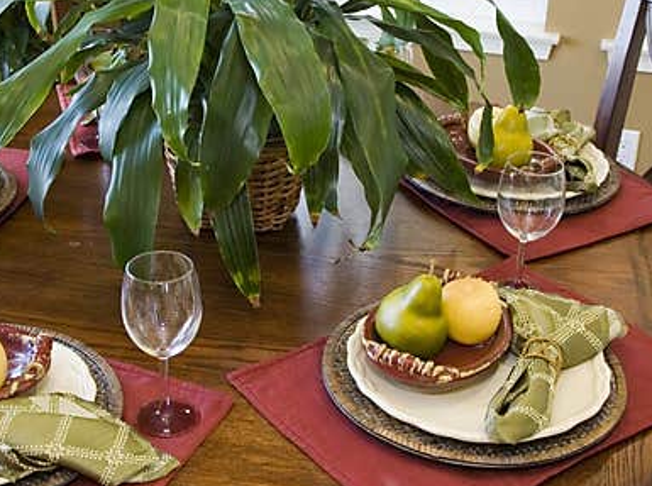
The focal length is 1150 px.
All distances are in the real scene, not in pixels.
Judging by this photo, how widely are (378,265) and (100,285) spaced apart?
0.34m

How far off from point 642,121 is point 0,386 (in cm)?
212

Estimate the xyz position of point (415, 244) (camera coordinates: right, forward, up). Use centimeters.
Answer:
(11, 146, 0)

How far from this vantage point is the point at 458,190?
1386 millimetres

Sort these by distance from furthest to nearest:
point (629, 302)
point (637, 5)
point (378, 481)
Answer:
point (637, 5) → point (629, 302) → point (378, 481)

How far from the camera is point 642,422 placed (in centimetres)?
112

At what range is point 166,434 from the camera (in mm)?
1090

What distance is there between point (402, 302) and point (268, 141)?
306 mm

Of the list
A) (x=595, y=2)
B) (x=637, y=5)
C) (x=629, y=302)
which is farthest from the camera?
(x=595, y=2)

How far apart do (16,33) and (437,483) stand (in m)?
2.03

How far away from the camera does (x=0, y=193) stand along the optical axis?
59.5 inches

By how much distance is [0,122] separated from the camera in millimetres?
1188

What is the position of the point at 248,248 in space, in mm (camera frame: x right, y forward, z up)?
(-86, 1263, -6)

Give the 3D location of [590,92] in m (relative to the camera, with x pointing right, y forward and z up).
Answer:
(0.64, 2.87, 0.36)

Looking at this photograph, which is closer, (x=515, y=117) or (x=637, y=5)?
(x=515, y=117)

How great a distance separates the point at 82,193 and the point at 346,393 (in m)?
0.61

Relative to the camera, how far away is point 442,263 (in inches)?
55.9

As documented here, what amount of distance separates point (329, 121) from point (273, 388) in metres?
0.27

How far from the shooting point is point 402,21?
4.56 feet

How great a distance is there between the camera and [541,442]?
1.07 m

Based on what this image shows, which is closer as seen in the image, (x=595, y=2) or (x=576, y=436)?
(x=576, y=436)

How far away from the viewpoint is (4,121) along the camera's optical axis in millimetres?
1188

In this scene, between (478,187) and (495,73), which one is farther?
(495,73)
